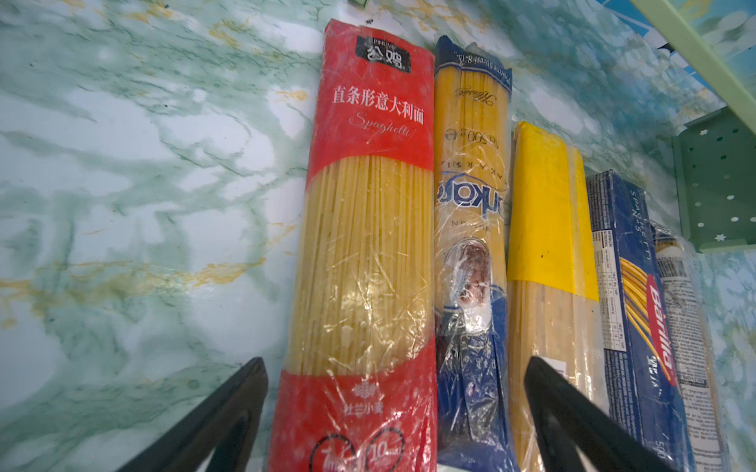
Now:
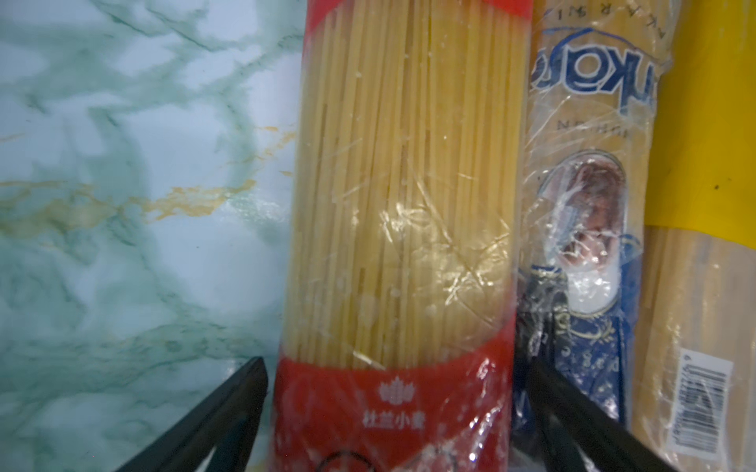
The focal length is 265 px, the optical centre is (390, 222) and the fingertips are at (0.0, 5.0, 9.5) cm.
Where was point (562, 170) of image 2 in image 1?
[456, 248]
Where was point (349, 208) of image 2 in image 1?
[336, 273]
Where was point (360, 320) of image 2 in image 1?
[342, 342]
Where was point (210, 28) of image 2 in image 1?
[244, 163]
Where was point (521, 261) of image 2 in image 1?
[437, 303]
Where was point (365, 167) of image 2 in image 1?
[345, 250]
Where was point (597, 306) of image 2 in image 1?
[481, 328]
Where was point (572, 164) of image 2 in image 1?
[461, 245]
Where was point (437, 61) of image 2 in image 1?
[384, 193]
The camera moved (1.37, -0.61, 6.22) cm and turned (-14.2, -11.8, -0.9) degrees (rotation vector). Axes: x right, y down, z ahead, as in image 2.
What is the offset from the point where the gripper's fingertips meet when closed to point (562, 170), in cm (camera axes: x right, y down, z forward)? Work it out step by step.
Same point in image 1: (456, 248)
Lens distortion: small
Corrected for the turn = (456, 248) rotated by (14.2, 11.8, 0.9) degrees = (519, 183)
Parallax in x = 519 - 562 = -43 px
Pixels from centre = 519 - 390 = 129 px
Depth = (focal length * move right - pixels from centre * move ahead) / parallax = (265 * 1.37 - 129 * 6.22) / (-43) = (363.05 - 802.38) / (-43) = -439.33 / (-43) = 10.2 cm
Right of the camera ≈ 6.6 cm
Down from the camera ≈ -1.8 cm
Offset = (right, down, depth) - fingertips = (6.6, -1.8, 10.2) - (0.0, 5.0, 9.5) = (6.6, -6.8, 0.7) cm
Would the fingertips close on that exact spot? no
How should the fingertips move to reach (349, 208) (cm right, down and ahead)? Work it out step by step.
Same point in image 1: (336, 273)
Lens distortion: small
Corrected for the turn = (336, 273) rotated by (14.2, 11.8, 0.9) degrees = (392, 206)
Parallax in x = 392 - 349 = 43 px
Pixels from centre = 392 - 390 = 2 px
Depth = (focal length * move right - pixels from centre * move ahead) / parallax = (265 * 1.37 - 2 * 6.22) / 43 = (363.05 - 12.44) / 43 = 350.61 / 43 = 8.2 cm
Right of the camera = (x - centre x) * depth / focal length = (349 - 390) * 8.2 / 265 = -1.3 cm
Down from the camera = (y - centre y) * depth / focal length = (208 - 222) * 8.2 / 265 = -0.4 cm
Offset = (right, down, depth) - fingertips = (-1.3, -0.4, 8.2) - (0.0, 5.0, 9.5) = (-1.3, -5.4, -1.3) cm
Would the fingertips close on that exact spot? no
